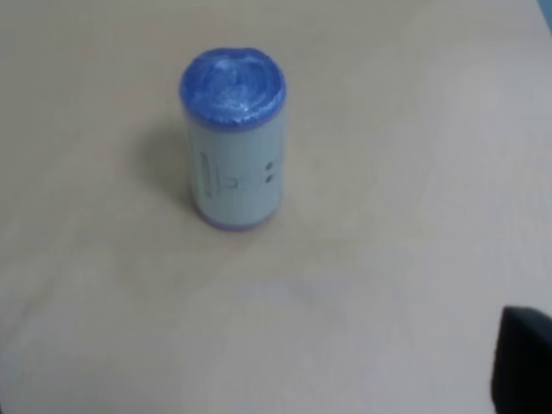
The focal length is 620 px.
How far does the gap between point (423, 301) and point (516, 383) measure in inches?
11.69

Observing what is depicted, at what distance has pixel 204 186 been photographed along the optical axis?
403mm

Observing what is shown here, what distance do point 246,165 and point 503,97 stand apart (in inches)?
10.06

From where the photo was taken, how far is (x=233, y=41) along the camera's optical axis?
539 mm

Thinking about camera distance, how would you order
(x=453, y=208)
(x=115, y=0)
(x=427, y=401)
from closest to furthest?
(x=427, y=401) < (x=453, y=208) < (x=115, y=0)

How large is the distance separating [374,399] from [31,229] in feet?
0.821

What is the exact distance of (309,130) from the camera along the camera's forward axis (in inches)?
19.11

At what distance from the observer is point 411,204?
0.448 m

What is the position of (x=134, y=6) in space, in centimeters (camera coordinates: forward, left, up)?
(55.9, 12.4, 17.5)

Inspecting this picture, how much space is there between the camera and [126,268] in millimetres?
412

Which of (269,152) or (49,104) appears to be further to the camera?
(49,104)

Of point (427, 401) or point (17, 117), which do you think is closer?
point (427, 401)

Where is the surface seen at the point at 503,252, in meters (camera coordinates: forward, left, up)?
(0.427, -0.158, -0.031)

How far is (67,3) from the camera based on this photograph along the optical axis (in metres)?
0.557

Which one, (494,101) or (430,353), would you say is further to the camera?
(494,101)

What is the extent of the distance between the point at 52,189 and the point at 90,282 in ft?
0.271

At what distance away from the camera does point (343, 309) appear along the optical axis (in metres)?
0.399

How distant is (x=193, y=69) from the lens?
357 mm

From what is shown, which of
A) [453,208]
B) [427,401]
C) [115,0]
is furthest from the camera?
[115,0]

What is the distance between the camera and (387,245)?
0.428 meters

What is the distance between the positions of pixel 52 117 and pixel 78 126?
0.074 ft

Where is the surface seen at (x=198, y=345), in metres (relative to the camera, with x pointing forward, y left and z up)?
(0.383, 0.048, -0.085)

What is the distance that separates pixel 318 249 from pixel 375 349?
0.261 ft
